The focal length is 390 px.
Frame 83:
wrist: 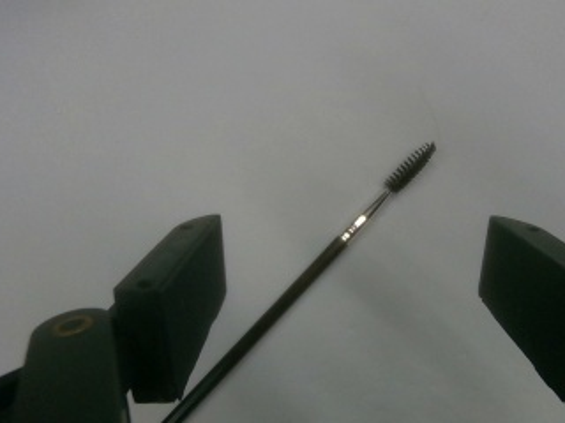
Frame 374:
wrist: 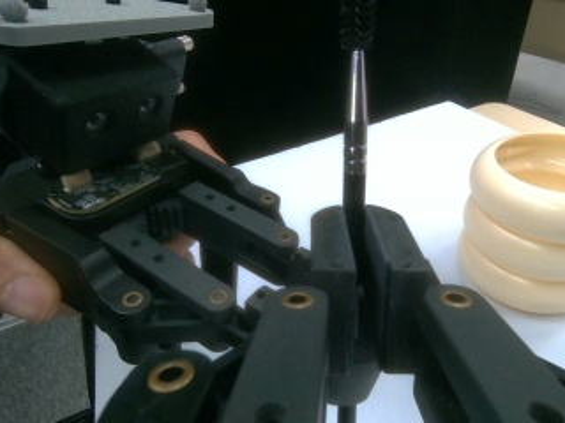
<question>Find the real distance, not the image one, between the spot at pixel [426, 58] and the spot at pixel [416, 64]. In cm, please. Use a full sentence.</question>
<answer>The actual distance between the spot at pixel [426, 58] and the spot at pixel [416, 64] is close to 4cm.</answer>
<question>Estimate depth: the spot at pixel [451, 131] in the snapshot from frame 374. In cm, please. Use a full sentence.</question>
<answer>From where the picture was taken, the spot at pixel [451, 131] in the snapshot from frame 374 is about 47cm away.</answer>
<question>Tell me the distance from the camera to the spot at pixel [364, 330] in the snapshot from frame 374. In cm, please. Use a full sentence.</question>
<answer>The spot at pixel [364, 330] in the snapshot from frame 374 appears at a camera distance of 9cm.</answer>
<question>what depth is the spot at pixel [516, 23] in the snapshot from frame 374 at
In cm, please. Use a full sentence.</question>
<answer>The spot at pixel [516, 23] in the snapshot from frame 374 sits 107cm from the camera.</answer>
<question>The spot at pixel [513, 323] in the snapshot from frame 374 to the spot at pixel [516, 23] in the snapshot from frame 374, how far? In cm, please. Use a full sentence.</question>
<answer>The direct distance between the spot at pixel [513, 323] in the snapshot from frame 374 and the spot at pixel [516, 23] in the snapshot from frame 374 works out to 117cm.</answer>
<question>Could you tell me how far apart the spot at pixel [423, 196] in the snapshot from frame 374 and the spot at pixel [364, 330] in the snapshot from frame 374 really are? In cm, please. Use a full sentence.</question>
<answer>A straight line from the spot at pixel [423, 196] in the snapshot from frame 374 to the spot at pixel [364, 330] in the snapshot from frame 374 would be 31cm long.</answer>
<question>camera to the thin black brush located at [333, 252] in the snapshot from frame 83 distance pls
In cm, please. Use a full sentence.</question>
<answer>By my estimate, the thin black brush located at [333, 252] in the snapshot from frame 83 is 16cm from the camera.</answer>
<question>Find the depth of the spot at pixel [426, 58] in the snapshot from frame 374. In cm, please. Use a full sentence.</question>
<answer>From the lens, the spot at pixel [426, 58] in the snapshot from frame 374 is about 102cm away.</answer>
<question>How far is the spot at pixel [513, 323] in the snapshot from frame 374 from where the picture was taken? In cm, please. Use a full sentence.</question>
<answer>Looking through the camera, the spot at pixel [513, 323] in the snapshot from frame 374 is about 25cm away.</answer>
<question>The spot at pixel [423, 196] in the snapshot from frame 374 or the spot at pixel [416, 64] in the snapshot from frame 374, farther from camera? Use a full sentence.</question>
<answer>Of the two, the spot at pixel [423, 196] in the snapshot from frame 374 and the spot at pixel [416, 64] in the snapshot from frame 374, the farther is the spot at pixel [416, 64] in the snapshot from frame 374.</answer>
